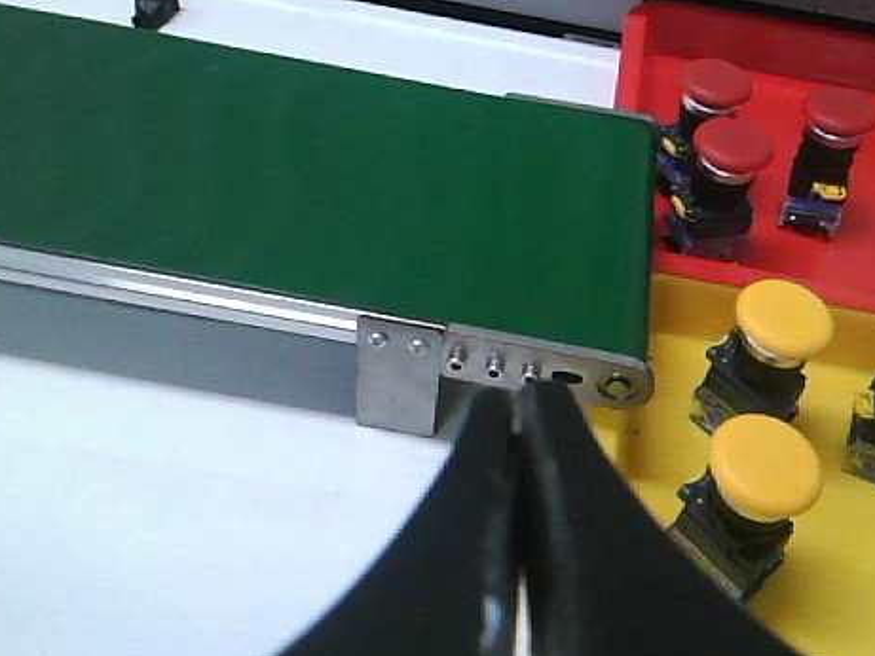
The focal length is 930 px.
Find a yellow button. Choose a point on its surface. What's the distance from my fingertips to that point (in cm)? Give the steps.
Where the fingertips would meet: pixel (540, 460), depth ~ 11.7 cm
Yellow button: pixel (763, 463), depth ~ 31.1 cm
Forward = object depth - fingertip depth = 31.1 - 11.7 = 19.4 cm
Right of the fingertips ~ 7.9 cm
Down from the fingertips ~ 5.4 cm
Total distance = sqrt(forward**2 + right**2 + down**2) = sqrt(19.4**2 + 7.9**2 + 5.4**2) = 21.6 cm
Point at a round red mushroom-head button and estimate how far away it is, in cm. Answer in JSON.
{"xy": [849, 112], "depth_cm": 46.7}
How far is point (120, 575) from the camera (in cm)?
33.8
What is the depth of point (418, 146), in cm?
42.4
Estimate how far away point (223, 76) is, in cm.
44.4
